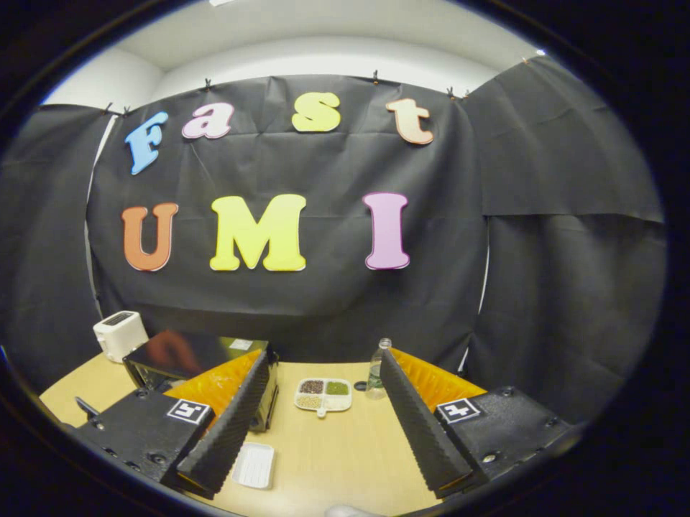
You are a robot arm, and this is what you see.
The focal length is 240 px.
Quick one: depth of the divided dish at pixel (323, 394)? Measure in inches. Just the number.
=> 20.3
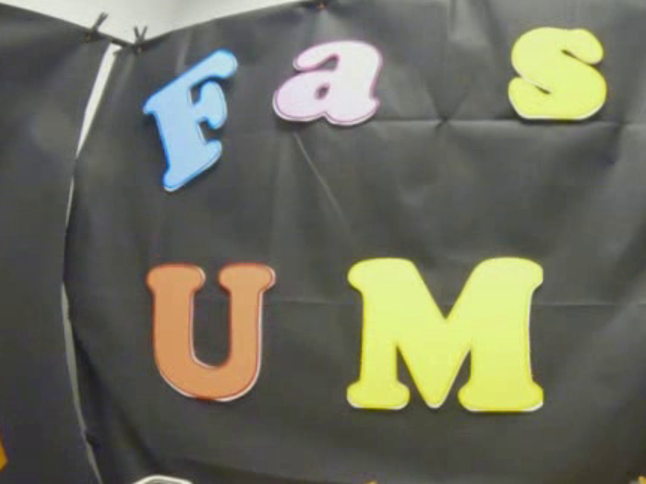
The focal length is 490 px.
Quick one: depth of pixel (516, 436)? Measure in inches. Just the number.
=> 26.6
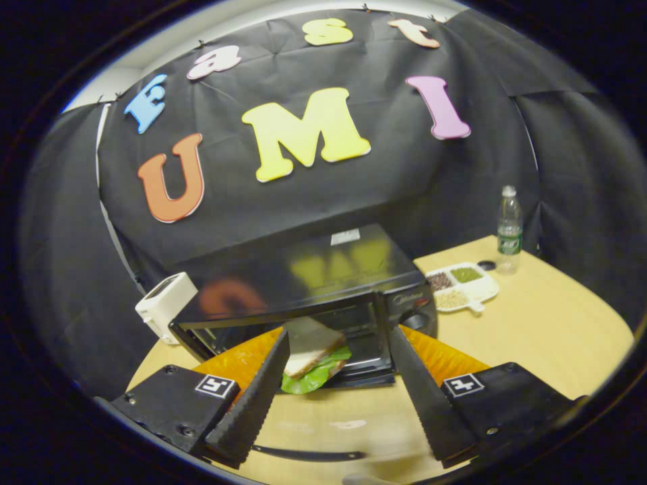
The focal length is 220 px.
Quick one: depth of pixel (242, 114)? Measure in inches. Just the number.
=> 20.5
